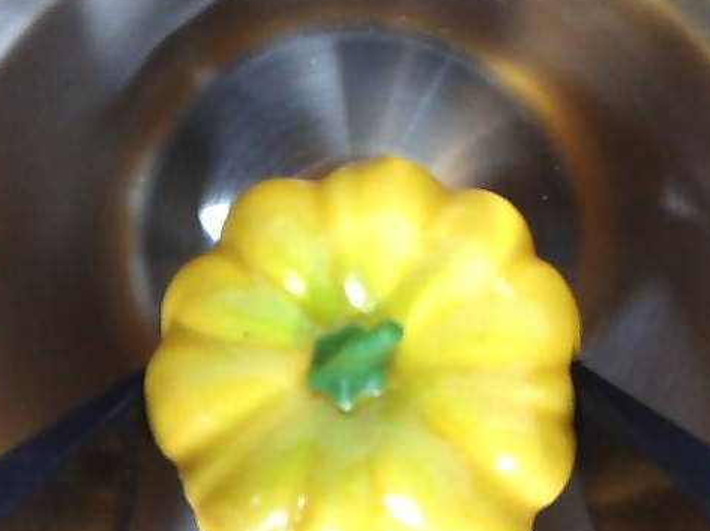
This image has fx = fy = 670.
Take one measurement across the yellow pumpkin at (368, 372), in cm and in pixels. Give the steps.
Actual span ≈ 6.9 cm
Edges: (146, 372), (568, 372)
Span in the image = 568 − 146 = 422 px
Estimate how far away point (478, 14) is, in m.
0.167
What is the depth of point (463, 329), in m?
0.108
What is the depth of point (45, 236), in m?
0.146
